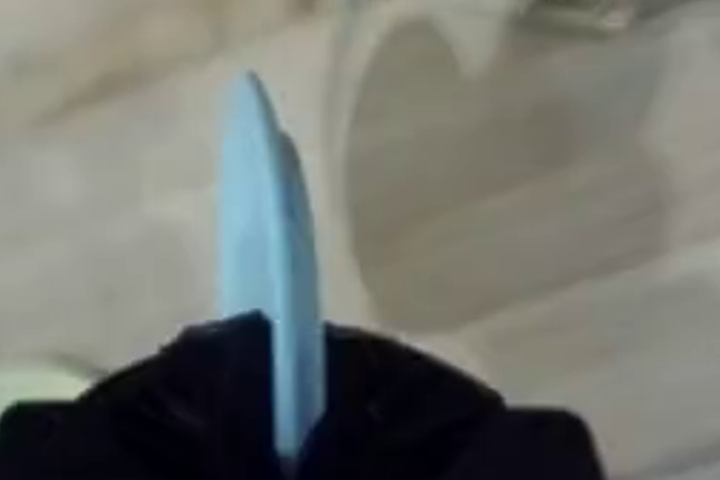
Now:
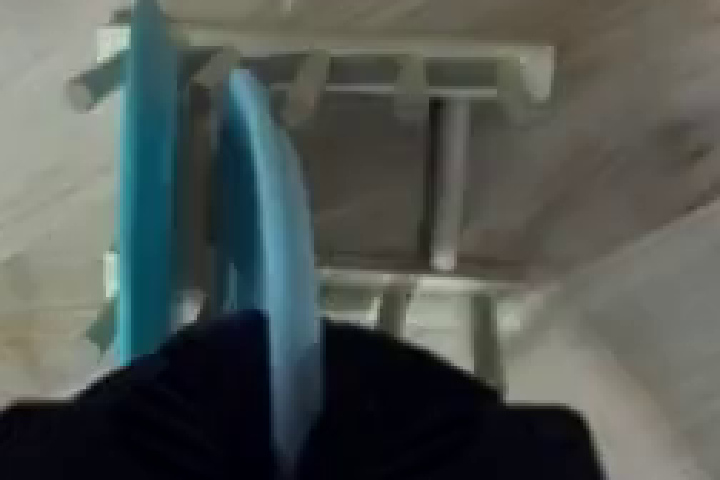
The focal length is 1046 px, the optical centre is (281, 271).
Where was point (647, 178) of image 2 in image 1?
out of view
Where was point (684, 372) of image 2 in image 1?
out of view
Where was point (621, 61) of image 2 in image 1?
out of view
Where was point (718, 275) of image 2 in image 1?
out of view
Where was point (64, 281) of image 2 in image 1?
out of view
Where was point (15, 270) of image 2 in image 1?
out of view
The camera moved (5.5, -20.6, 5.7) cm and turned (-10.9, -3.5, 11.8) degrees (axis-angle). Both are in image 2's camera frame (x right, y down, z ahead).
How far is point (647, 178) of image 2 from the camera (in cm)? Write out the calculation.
Match in image 1: out of view, so can't triangulate
Depth ≈ 30.2 cm
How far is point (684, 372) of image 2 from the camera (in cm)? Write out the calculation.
Match in image 1: out of view, so can't triangulate
Depth ≈ 32.2 cm
